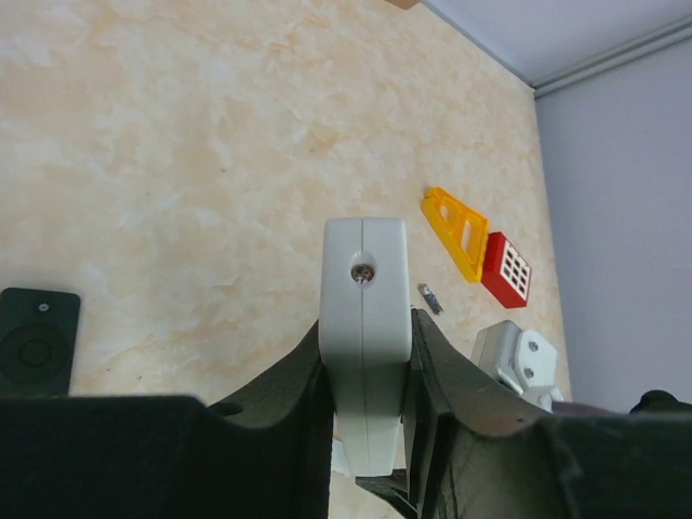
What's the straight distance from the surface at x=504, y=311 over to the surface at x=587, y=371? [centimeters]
I get 28.8 cm.
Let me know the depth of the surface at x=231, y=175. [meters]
Maybe 0.380 m.
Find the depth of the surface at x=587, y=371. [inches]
It's 31.9 in away.
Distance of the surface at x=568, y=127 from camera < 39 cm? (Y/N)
N.
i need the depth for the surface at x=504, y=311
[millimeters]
It's 656 mm away.
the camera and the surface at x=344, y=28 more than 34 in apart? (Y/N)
N.
